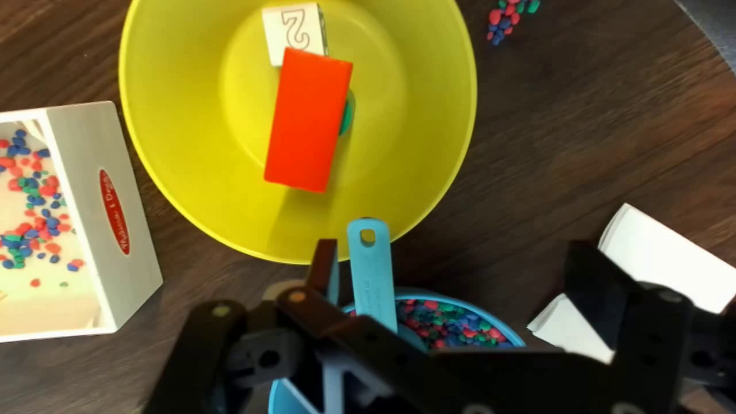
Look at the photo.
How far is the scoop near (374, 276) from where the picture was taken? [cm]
Approx. 22.7 centimetres.
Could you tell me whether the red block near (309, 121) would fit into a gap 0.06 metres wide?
Yes.
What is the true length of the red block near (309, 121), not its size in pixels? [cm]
Approx. 5.8 centimetres.
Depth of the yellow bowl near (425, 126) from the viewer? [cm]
Approx. 25.0 centimetres.
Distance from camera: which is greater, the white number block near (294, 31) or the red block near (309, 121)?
The white number block.
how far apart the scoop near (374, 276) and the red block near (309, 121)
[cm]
Approx. 9.1 centimetres.
